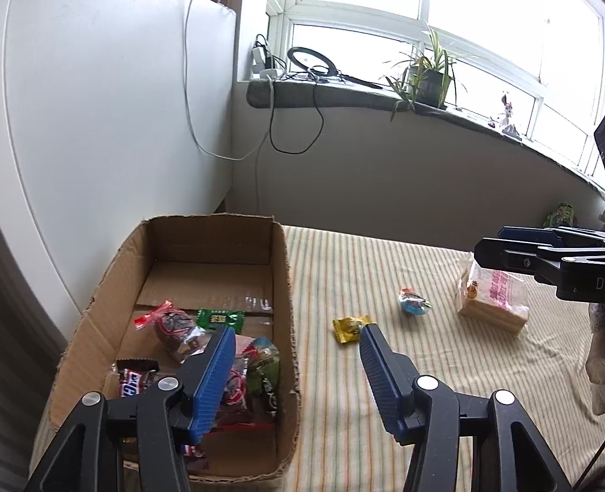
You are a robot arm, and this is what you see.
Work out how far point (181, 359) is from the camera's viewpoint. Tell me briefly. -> Estimated at 194 mm.
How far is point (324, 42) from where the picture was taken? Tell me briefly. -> It's 1121 mm away.
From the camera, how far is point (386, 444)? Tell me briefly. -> 170 mm from the camera.
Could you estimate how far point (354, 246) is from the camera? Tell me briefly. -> Roughly 384 mm from the viewpoint.
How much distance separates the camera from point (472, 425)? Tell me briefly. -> Looks like 57 mm.
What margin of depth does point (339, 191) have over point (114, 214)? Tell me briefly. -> Roughly 479 mm.
